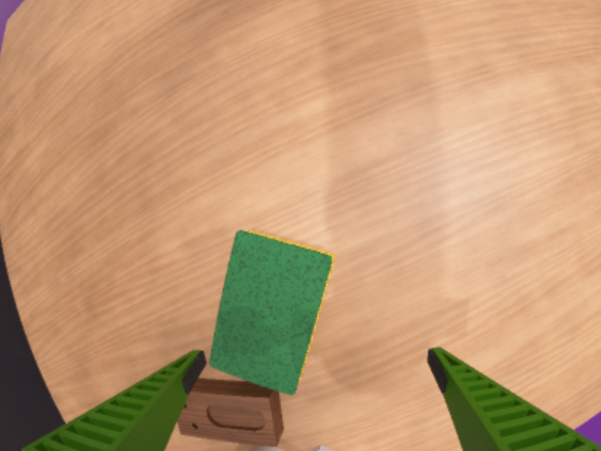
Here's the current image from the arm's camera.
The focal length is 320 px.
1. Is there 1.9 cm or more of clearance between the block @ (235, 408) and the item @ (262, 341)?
No.
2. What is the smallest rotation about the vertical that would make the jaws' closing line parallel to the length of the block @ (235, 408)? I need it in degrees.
2°.
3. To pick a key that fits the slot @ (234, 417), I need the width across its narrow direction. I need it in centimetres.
2.4 cm.
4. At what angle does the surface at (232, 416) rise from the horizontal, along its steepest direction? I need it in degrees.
1°.
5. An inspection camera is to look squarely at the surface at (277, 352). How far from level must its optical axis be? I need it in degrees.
90°.
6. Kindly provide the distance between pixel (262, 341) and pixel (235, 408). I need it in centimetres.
7.1 cm.
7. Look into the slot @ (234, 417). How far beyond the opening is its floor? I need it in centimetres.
0.5 cm.
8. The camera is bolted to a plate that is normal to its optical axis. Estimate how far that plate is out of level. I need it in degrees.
10°.
